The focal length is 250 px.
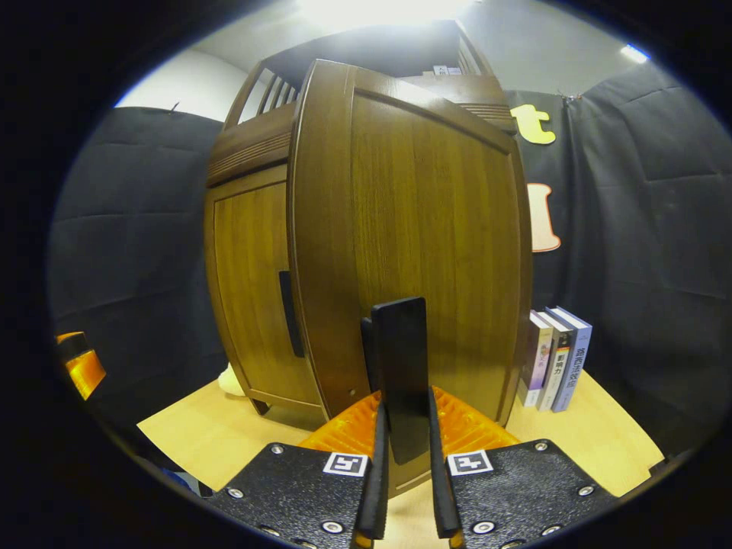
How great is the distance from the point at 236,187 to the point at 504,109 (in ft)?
1.583

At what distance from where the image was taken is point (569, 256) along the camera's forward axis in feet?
2.752

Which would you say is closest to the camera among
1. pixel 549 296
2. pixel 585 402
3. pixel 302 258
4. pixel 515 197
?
pixel 302 258

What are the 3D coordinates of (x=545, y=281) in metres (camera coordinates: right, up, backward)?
(0.814, -0.034, -0.903)

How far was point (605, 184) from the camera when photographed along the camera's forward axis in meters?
0.549

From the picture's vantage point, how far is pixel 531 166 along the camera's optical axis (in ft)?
2.851

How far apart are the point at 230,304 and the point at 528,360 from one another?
0.694m

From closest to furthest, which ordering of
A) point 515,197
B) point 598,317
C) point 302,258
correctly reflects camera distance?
point 302,258 < point 515,197 < point 598,317

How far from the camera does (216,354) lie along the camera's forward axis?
76.3 centimetres

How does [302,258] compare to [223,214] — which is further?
[223,214]

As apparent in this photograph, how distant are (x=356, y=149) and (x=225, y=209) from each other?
37.8cm

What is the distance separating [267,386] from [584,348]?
684 mm

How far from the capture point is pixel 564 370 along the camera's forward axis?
37.8 centimetres

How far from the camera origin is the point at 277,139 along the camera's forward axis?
14.11 inches

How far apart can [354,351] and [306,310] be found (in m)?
0.045

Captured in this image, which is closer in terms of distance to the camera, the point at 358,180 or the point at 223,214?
the point at 358,180

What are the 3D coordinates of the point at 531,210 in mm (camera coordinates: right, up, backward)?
(744, 348, -900)

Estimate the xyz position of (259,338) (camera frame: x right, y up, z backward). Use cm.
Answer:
(-20.7, -13.4, -42.2)

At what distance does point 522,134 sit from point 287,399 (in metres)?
1.502

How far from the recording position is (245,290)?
41.6 centimetres

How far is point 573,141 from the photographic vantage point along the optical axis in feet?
2.336

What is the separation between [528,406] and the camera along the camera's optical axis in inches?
17.66

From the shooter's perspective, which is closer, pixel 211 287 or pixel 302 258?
pixel 302 258
